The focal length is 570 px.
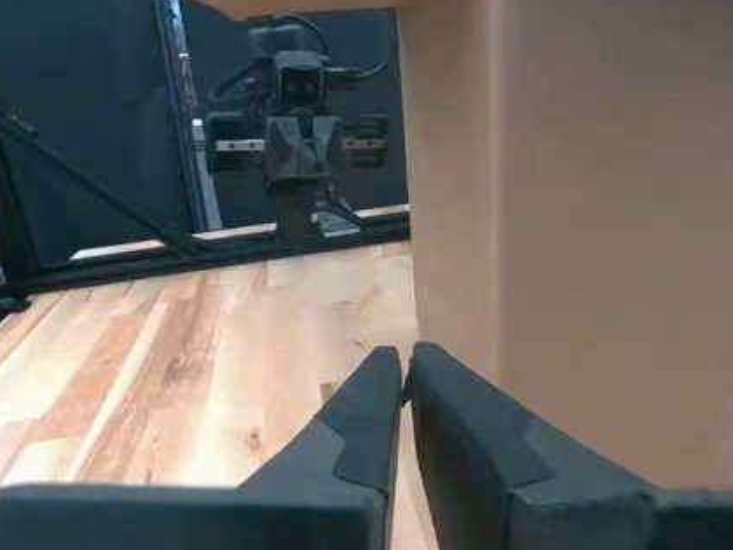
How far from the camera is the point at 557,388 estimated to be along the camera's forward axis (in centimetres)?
23.0

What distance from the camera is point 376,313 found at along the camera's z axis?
23.08 inches

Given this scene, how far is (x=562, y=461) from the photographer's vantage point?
0.06m

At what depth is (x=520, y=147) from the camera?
0.20 m

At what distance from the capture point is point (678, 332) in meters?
0.22

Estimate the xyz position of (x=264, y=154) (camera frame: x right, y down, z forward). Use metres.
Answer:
(-0.104, -0.123, 0.572)

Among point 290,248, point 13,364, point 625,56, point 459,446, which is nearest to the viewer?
point 459,446

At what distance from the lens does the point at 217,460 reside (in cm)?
38.6

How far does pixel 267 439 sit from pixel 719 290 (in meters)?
0.30

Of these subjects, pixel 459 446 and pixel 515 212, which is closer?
pixel 459 446

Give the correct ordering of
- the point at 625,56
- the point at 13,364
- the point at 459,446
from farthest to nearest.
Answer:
the point at 13,364 > the point at 625,56 > the point at 459,446

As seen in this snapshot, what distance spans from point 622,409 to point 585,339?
0.04 metres

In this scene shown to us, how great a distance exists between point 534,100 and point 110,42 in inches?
29.19

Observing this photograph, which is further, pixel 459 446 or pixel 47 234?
pixel 47 234

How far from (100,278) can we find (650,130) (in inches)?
28.41

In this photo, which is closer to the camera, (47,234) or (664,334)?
(664,334)

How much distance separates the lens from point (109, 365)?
53.3cm

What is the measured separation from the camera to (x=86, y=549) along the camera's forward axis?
0.03 meters

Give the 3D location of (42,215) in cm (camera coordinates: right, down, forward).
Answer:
(-43.6, -8.0, 74.2)

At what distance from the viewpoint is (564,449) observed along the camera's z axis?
66 millimetres

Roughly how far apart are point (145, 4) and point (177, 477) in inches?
25.58

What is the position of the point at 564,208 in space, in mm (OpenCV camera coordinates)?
(71, -24, 205)

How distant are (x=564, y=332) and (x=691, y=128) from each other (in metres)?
0.08
